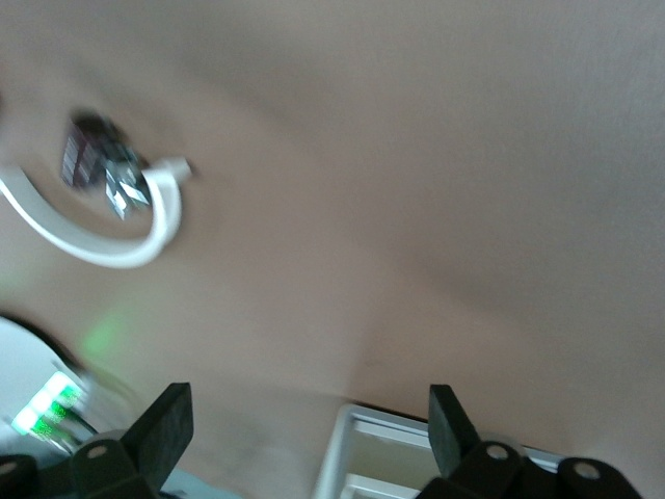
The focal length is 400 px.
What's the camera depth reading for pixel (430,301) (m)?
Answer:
0.36 m.
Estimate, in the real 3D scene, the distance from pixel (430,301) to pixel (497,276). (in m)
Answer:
0.06 m.
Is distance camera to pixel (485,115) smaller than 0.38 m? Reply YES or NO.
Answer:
YES.
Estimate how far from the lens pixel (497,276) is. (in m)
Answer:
0.33 m.
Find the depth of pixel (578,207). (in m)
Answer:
0.28 m.
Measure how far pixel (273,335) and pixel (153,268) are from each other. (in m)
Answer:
0.14 m.
